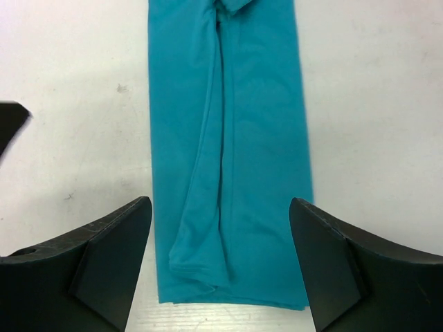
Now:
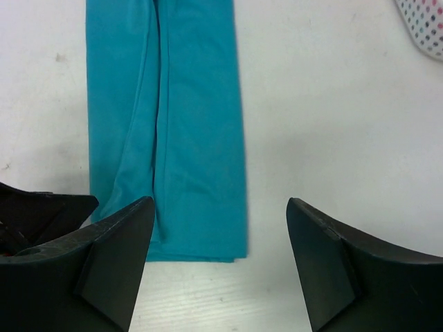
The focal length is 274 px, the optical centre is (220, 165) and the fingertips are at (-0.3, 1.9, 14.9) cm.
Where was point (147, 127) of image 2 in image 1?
[213, 164]
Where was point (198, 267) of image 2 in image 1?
[266, 311]
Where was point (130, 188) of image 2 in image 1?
[198, 227]
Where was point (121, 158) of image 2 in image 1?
[187, 195]
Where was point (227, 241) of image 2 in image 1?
[297, 287]
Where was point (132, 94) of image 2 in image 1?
[197, 129]
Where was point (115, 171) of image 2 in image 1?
[182, 210]
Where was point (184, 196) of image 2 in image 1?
[252, 237]
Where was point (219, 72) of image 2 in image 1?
[285, 110]
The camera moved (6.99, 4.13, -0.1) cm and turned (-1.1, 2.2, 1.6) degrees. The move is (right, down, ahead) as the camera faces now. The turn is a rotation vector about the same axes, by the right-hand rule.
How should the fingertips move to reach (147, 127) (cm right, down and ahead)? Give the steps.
Same point in image 1: (213, 164)
Lens distortion: small
Without the rotation = (213, 164) rotated by (1.1, -2.2, -1.6) degrees = (202, 159)
Parallax in x = 202 - 147 = 55 px
Pixels from centre = 202 - 220 = -18 px
Depth = (focal length × move right - pixels from centre × move ahead) / parallax = (274 × 6.99 - (-18) × (-0.1)) / 55 = (1915.26 - 1.8) / 55 = 1913.46 / 55 = 34.8 cm
Right of the camera = (x - centre x) × depth / focal length = (147 - 220) × 34.8 / 274 = -9.3 cm
Down from the camera = (y - centre y) × depth / focal length = (127 - 165) × 34.8 / 274 = -4.8 cm
From the fingertips = (right, down, depth) - fingertips = (-9.3, -4.8, 34.8) - (-0.3, 1.9, 14.9) = (-9.0, -6.7, 19.9) cm
Is that point where the fingertips would close? no
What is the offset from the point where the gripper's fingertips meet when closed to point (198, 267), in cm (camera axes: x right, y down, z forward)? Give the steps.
Same point in image 1: (266, 311)
Lens distortion: small
Without the rotation = (266, 311) rotated by (1.1, -2.2, -1.6) degrees = (259, 302)
Parallax in x = 259 - 198 = 61 px
Pixels from centre = 259 - 220 = 39 px
Depth = (focal length × move right - pixels from centre × move ahead) / parallax = (274 × 6.99 - 39 × (-0.1)) / 61 = (1915.26 - (-3.9)) / 61 = 1919.16 / 61 = 31.5 cm
Right of the camera ≈ -2.5 cm
Down from the camera ≈ 11.9 cm
From the fingertips = (right, down, depth) - fingertips = (-2.5, 11.9, 31.5) - (-0.3, 1.9, 14.9) = (-2.2, 10.0, 16.6) cm
Is that point where the fingertips would close? no
